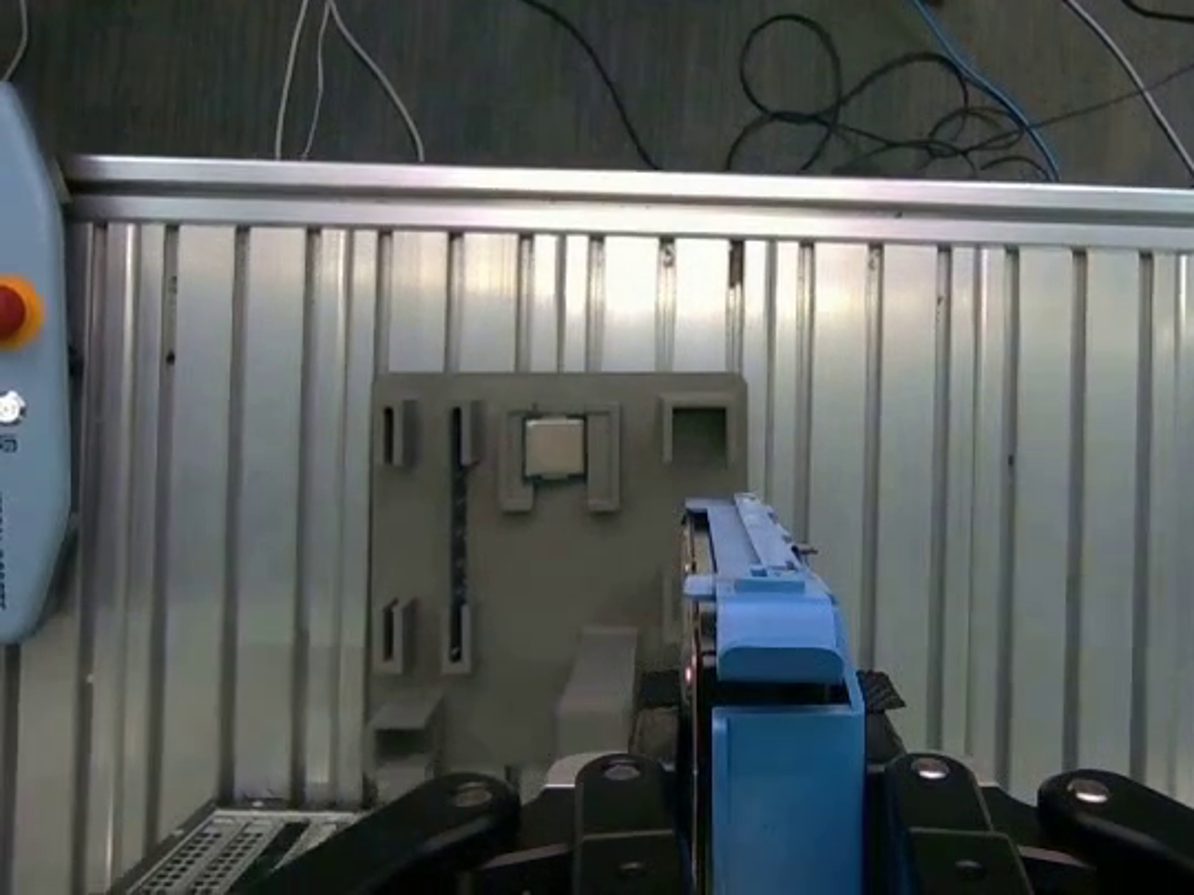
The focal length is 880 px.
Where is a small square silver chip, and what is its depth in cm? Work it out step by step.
Location: (556, 447)
Endpoints: (553, 416), (553, 480)
Apparent span = 480 - 416 = 64 px
Actual span ~ 3.5 cm
Depth = focal length * actual span / apparent span = 880 * 3.5 / 64 = 48.1 cm
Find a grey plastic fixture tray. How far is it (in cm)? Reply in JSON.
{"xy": [556, 588], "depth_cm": 48.6}
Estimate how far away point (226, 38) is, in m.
1.324
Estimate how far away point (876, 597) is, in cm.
50.1
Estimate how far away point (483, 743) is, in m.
0.481
